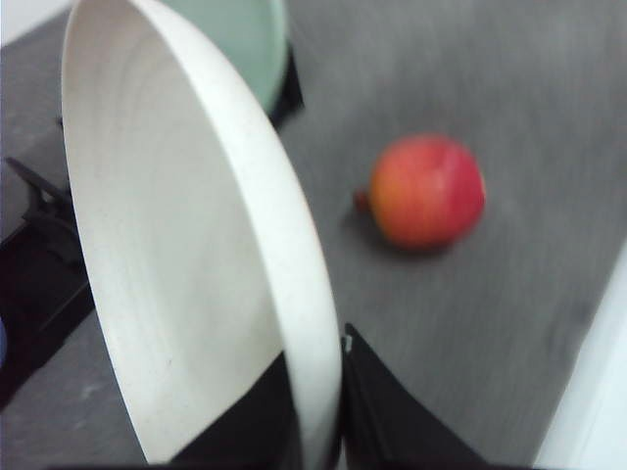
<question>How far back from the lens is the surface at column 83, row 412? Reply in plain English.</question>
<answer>Somewhere near 30.9 centimeters.</answer>
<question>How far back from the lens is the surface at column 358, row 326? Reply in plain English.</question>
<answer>Somewhere near 31.1 centimeters.</answer>
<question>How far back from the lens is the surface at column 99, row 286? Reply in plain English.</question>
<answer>Somewhere near 23.8 centimeters.</answer>
